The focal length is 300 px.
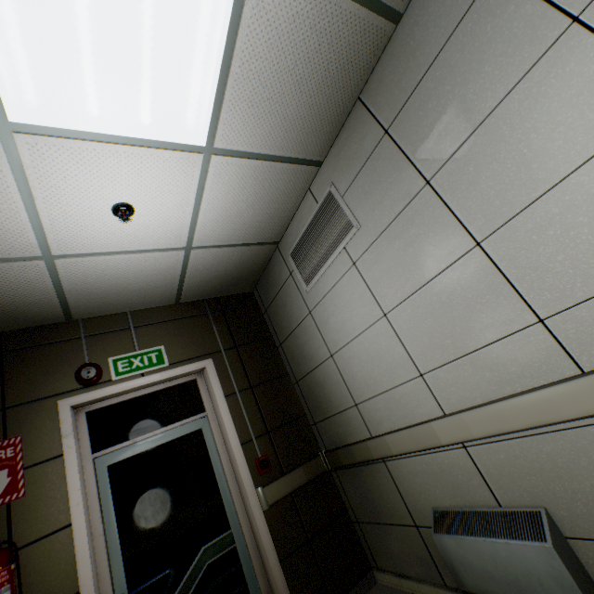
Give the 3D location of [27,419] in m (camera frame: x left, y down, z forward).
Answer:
(2.18, 0.99, 2.40)

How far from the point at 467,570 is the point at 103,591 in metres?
2.53

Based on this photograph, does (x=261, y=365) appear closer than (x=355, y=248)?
No

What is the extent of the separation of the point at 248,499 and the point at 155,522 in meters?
0.78

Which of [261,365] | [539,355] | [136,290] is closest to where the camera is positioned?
[539,355]

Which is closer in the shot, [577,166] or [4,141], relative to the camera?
[577,166]

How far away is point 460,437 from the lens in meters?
1.85

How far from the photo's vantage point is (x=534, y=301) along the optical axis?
1467mm

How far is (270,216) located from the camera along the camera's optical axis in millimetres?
2824

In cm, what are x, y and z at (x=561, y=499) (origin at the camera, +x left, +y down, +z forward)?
(-134, 102, 150)

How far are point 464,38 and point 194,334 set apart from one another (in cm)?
325

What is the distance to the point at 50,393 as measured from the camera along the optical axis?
8.38 ft

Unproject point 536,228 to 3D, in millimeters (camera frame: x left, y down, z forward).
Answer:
(-1142, -325, 1413)

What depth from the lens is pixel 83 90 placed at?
56.5 inches

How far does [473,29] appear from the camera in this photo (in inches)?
58.9

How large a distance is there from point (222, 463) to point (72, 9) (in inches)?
129

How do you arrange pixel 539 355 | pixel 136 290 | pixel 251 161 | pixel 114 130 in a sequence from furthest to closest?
1. pixel 136 290
2. pixel 251 161
3. pixel 114 130
4. pixel 539 355

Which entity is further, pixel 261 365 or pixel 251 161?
pixel 261 365

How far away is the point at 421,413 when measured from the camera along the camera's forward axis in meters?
2.11

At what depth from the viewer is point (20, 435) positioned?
2.33 m

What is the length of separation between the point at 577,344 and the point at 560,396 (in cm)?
26

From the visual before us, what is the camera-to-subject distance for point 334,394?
2908 millimetres

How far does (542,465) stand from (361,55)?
257cm
